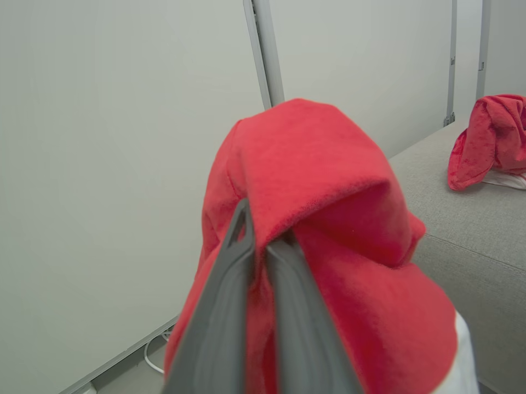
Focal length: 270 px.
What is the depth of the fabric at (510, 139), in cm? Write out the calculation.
Physical size ≈ 14.8 cm
Edge pixels: (510, 94), (511, 186)
Size in pixels = √((511 - 510)² + (186 - 94)²) = 92 px
Distance = focal length × physical size / size in pixels = 270 × 14.8 / 92 = 43.4 cm
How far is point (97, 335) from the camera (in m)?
0.614
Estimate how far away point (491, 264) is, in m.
0.356
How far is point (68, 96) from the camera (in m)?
0.487
